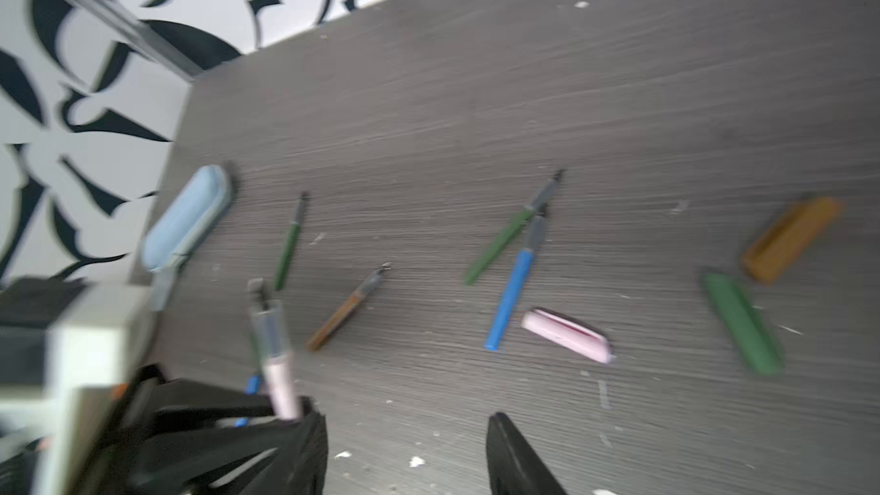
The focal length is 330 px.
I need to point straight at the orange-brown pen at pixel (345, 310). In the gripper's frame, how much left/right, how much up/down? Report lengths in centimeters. Shift 7.2 cm left and 12.4 cm down.
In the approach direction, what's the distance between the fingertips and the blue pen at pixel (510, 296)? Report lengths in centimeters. Approx. 15.9 cm.
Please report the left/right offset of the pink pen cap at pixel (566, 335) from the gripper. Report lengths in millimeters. It comes to 112 mm right.
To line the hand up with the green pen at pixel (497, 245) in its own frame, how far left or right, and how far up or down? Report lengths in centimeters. To center the green pen at pixel (497, 245) on the tool axis, the gripper moves 7.4 cm right and 4.3 cm down.
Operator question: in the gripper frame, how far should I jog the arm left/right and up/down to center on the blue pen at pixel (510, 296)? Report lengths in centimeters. To center the blue pen at pixel (510, 296) on the tool axis, the gripper moves 7.9 cm right and 6.9 cm down.
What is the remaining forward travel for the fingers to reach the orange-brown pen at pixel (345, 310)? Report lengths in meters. About 0.213 m along the axis.
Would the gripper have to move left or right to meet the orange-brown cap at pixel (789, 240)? Right, as far as I can tell.
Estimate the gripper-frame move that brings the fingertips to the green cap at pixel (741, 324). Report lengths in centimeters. You'd move 19.9 cm right, 4.2 cm down and 9.5 cm forward.
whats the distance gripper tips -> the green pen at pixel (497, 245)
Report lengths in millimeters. I estimate 213 mm.
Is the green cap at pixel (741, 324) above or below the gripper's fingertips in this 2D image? In the 2D image, the green cap at pixel (741, 324) is above the gripper's fingertips.
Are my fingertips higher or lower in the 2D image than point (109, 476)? In the 2D image, the fingertips appear higher than point (109, 476).
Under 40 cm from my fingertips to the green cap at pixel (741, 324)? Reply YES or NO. YES
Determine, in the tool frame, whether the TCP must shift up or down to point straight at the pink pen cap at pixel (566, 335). Go down.
